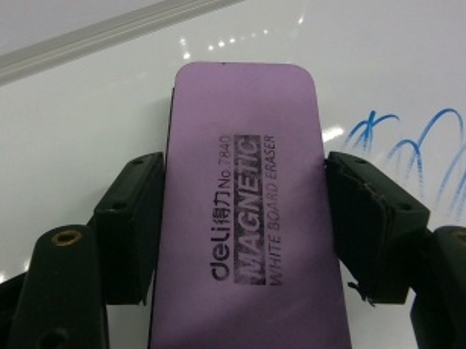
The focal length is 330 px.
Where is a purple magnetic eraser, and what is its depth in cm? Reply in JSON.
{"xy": [248, 293], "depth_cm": 7.6}
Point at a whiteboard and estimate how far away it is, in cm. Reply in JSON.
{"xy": [416, 55], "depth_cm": 15.8}
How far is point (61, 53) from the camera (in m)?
0.158
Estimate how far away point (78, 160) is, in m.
0.133
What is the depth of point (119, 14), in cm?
18.3
